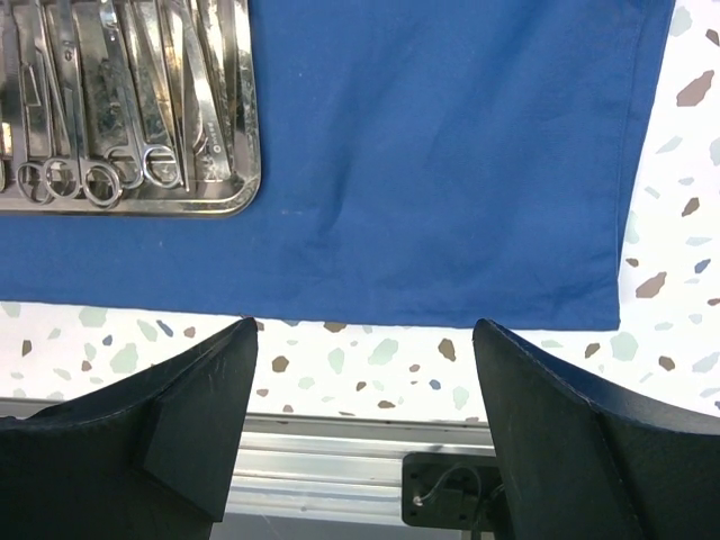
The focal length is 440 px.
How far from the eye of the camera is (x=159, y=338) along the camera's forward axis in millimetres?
342

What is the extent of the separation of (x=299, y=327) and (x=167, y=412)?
245 mm

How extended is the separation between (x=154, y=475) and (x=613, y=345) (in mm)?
309

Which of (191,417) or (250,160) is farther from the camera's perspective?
(250,160)

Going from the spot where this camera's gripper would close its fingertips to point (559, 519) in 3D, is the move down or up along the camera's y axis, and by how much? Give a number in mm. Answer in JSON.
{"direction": "down", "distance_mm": 28}

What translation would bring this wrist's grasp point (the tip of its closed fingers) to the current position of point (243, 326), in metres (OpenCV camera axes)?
(-0.036, -0.003, -0.016)

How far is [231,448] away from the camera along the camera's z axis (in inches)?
4.71

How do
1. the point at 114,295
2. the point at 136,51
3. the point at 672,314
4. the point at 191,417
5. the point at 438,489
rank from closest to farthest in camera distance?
1. the point at 191,417
2. the point at 136,51
3. the point at 672,314
4. the point at 114,295
5. the point at 438,489

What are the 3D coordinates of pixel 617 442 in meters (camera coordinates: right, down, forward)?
(0.036, 0.024, 0.064)

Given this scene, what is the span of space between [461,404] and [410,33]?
0.254m

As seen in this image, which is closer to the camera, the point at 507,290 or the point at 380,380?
the point at 507,290

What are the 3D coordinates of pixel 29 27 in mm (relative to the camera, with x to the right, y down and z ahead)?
(-208, -153, 269)

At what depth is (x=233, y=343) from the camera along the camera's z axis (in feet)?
0.402

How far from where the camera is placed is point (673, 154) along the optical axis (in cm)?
25.9

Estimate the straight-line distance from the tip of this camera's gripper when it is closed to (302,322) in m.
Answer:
0.182

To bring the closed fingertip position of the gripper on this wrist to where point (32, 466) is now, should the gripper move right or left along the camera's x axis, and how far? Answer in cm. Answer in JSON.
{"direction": "left", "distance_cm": 3.7}

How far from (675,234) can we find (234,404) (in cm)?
28.2

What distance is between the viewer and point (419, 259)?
0.940 feet

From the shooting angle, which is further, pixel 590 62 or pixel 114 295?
pixel 114 295

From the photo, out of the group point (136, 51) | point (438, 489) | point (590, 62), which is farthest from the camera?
point (438, 489)

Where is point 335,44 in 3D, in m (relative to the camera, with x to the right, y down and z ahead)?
(-0.019, -0.134, 0.253)

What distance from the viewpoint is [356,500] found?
37.5cm

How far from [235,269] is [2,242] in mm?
179

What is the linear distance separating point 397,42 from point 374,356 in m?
0.207

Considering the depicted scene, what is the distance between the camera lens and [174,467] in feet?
0.280

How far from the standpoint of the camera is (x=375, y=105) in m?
0.262

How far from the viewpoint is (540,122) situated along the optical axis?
0.837 feet
